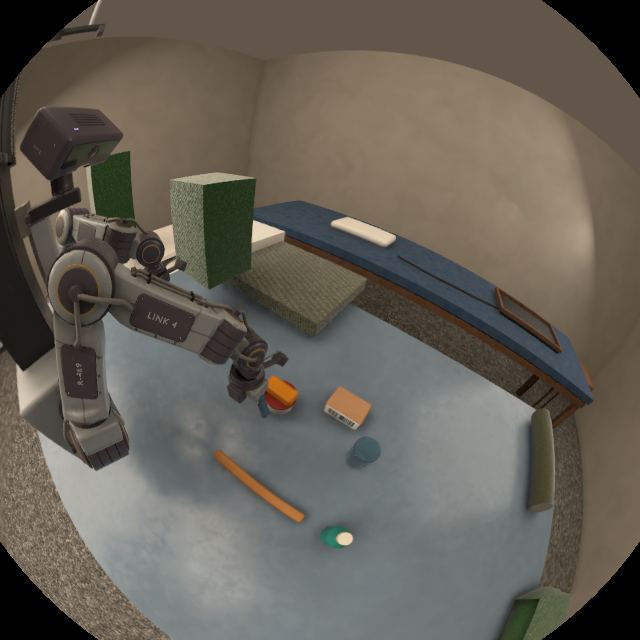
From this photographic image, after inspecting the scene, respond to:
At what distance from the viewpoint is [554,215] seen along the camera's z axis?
4.513 ft

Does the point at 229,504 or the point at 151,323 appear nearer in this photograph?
the point at 151,323

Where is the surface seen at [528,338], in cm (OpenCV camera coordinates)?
(139.1, 12.3, 112.6)

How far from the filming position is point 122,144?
4.549 ft

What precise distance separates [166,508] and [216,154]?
12.346ft

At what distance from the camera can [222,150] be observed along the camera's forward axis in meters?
2.59

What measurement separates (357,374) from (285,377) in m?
0.27

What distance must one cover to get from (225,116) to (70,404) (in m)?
3.76

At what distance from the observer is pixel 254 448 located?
58.9 centimetres

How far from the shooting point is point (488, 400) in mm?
853

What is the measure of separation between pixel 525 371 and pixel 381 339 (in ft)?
8.95

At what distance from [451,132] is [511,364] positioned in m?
2.79

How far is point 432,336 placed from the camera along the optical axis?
235.1cm

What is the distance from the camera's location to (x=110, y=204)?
80.0cm

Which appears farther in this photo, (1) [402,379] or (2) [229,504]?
(1) [402,379]

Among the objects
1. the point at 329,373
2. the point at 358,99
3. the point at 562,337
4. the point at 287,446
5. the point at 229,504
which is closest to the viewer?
the point at 229,504

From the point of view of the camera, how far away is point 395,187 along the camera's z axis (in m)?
2.29

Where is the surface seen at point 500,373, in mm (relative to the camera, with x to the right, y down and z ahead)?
(2067, 613, 2083)

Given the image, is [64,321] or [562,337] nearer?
[64,321]

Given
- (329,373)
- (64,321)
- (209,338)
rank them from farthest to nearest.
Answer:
(329,373) → (209,338) → (64,321)

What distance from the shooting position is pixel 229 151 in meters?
2.69

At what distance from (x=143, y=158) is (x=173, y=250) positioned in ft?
6.14

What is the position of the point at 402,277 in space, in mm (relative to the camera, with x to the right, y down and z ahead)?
(489, -252, 1316)
